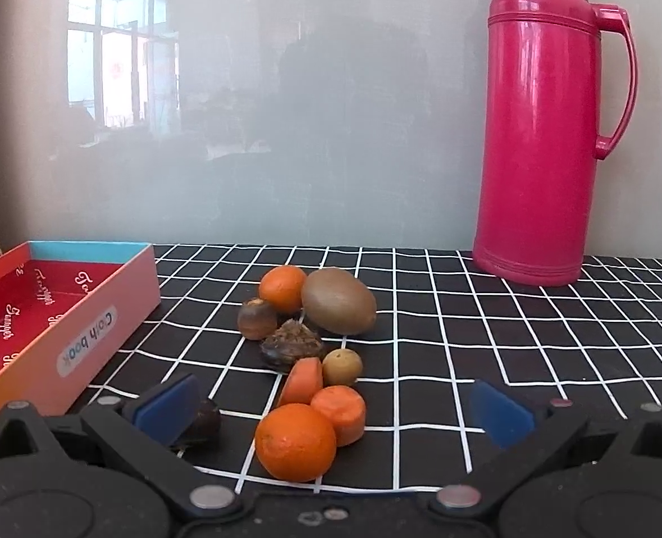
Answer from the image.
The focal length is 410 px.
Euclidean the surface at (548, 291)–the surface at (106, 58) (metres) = 0.644
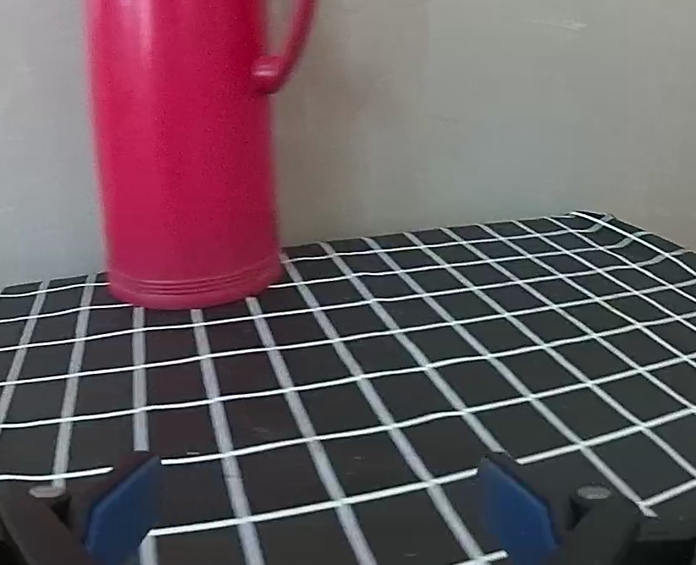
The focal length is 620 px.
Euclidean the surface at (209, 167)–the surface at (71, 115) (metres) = 0.159
